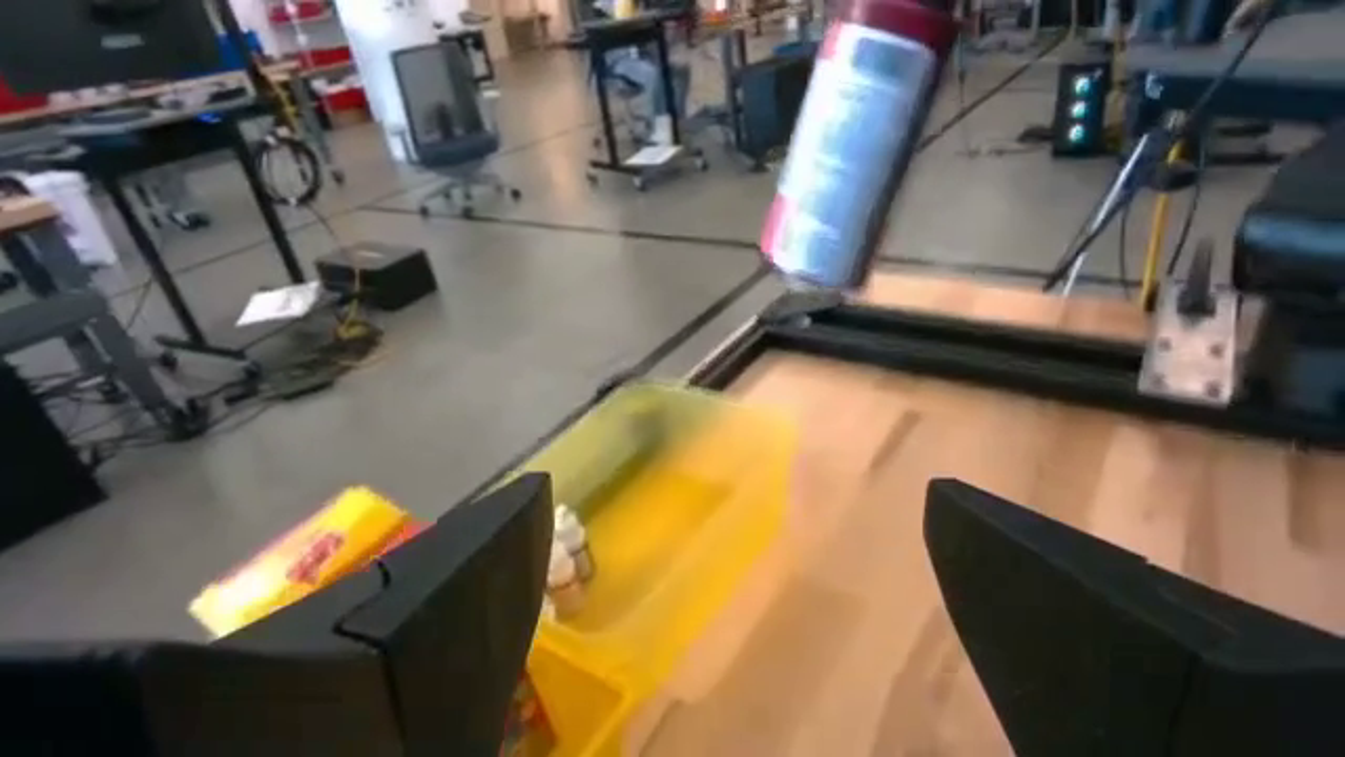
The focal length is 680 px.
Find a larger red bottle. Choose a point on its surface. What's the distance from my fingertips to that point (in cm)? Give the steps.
Where the fingertips would meet: pixel (741, 503), depth ≈ 11.0 cm
Larger red bottle: pixel (890, 41), depth ≈ 16.9 cm
Ahead = object depth - fingertip depth = 16.9 - 11.0 = 5.9 cm
Right of the fingertips ≈ 4.3 cm
Down from the fingertips ≈ -10.5 cm
Distance = sqrt(ahead^2 + right^2 + down^2) = sqrt(5.9^2 + 4.3^2 + (-10.5)^2) = 12.8 cm
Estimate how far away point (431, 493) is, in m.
1.912
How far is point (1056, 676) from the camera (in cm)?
7.6
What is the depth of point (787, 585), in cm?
37.4
